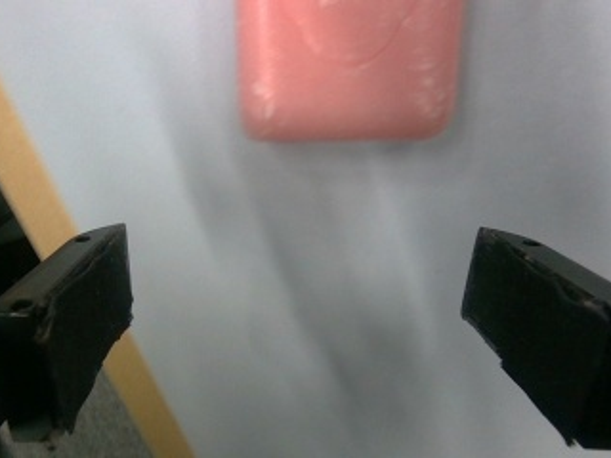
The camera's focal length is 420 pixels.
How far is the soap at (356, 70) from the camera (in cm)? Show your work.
Real span: about 5.3 cm
Endpoints: (237, 70), (459, 70)
Span in pixels = 459 - 237 = 222 px
Depth = focal length * real span / span in pixels = 420 * 5.3 / 222 = 10.0 cm
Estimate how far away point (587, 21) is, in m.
0.116
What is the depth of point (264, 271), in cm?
14.7
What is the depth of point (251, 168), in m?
0.137
